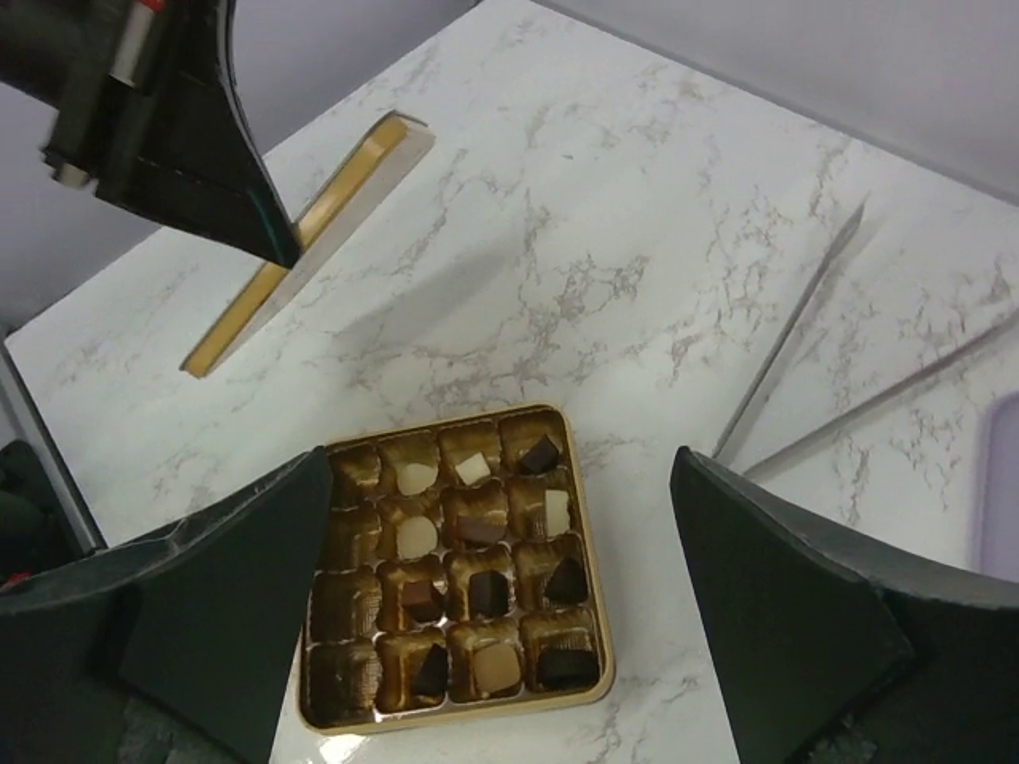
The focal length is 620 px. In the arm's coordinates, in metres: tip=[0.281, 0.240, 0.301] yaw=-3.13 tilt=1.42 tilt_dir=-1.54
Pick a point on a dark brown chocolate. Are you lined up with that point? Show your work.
Dark brown chocolate: pixel (489, 588)
Spot straight below the gripper: (585, 649)
Error right in the picture ~ -0.056 m
Error up in the picture ~ 0.035 m
Picture right, in the arm's axes = (cos(yaw), sin(yaw)) = (cos(-3.13), sin(-3.13)) = (-1.000, -0.012)
Picture up, in the arm's axes = (-sin(yaw), cos(yaw)) = (0.012, -1.000)
Move = error right * picture right + error up * picture up = -0.056 * (-1.000, -0.012) + 0.035 * (0.012, -1.000) = (0.056, -0.034) m
Target = tip + move = (0.281, 0.240) + (0.056, -0.034) = (0.337, 0.206) m
Distance to move = sqrt(0.056**2 + (-0.034)**2) = 0.066 m
Lined up (within 0.02 m)? 0.066 >= 0.02, so no
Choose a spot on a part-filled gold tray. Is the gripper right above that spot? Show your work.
Part-filled gold tray: pixel (457, 608)
Spot straight below the gripper: (585, 649)
Error right in the picture ~ -0.077 m
Error up in the picture ~ 0.025 m
Picture right, in the arm's axes = (cos(yaw), sin(yaw)) = (cos(-3.13), sin(-3.13)) = (-1.000, -0.012)
Picture up, in the arm's axes = (-sin(yaw), cos(yaw)) = (0.012, -1.000)
Move = error right * picture right + error up * picture up = -0.077 * (-1.000, -0.012) + 0.025 * (0.012, -1.000) = (0.077, -0.024) m
Target = tip + move = (0.281, 0.240) + (0.077, -0.024) = (0.358, 0.216) m
Distance to move = sqrt(0.077**2 + (-0.024)**2) = 0.081 m
Lined up (within 0.02 m)? 0.081 >= 0.02, so no
